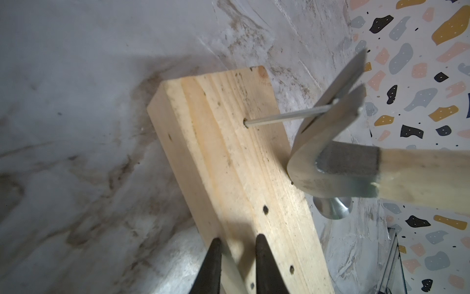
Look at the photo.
(1) Give the end-effector-frame move to the wooden block at pixel x=227, y=160, all three parts. Use cm. Round it.
Solution: Left by 0cm; up by 4cm; forward by 1cm
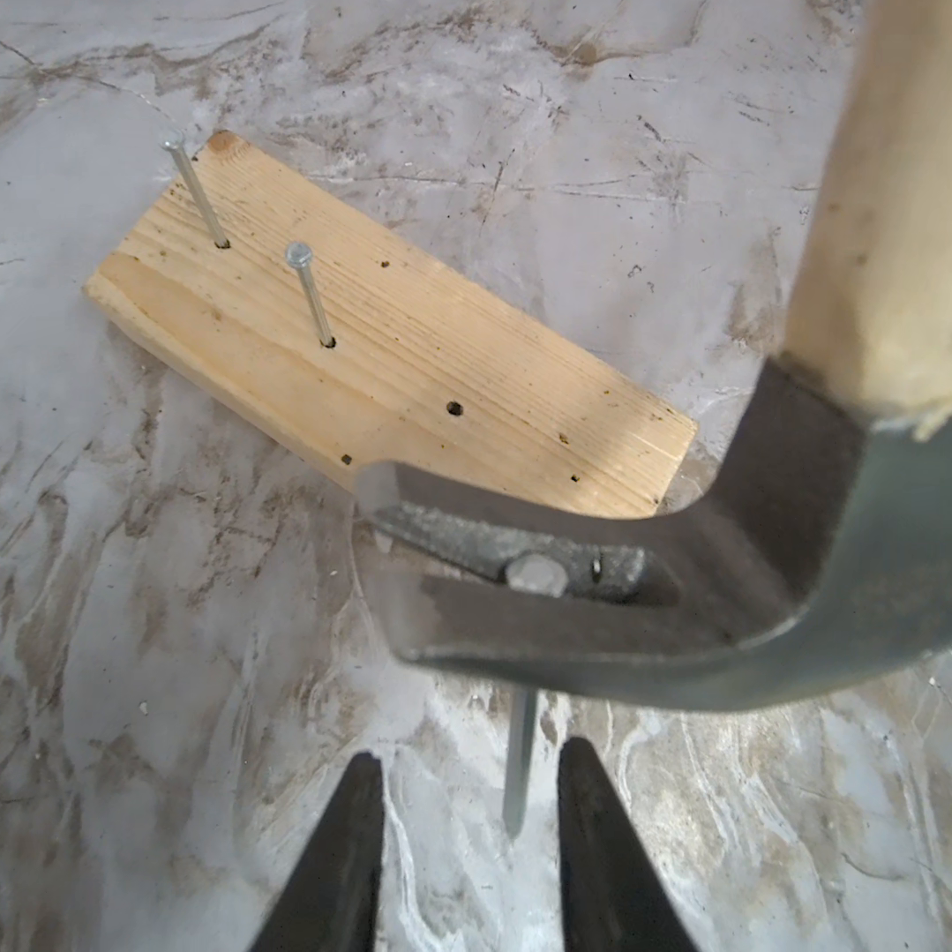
(2) Give the end-effector-frame move to the nail at pixel x=174, y=145, all three parts. Use cm. Round it.
Solution: Left by 10cm; up by 8cm; forward by 17cm
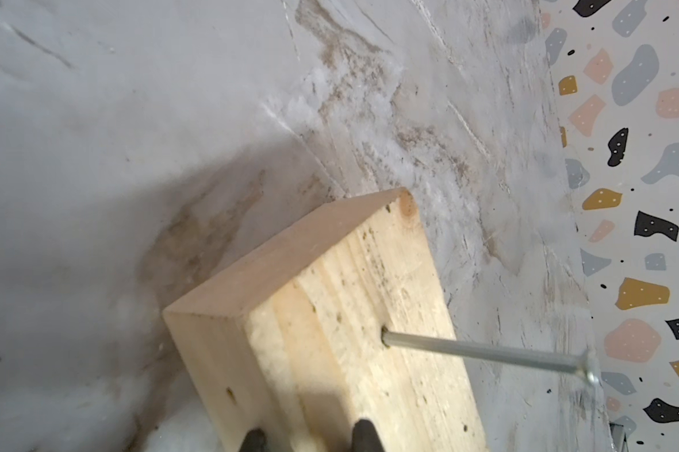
(3) Give the end-effector-frame move to the wooden block at pixel x=290, y=363, all three parts. Use cm. Round it.
Solution: Left by 0cm; up by 3cm; back by 0cm
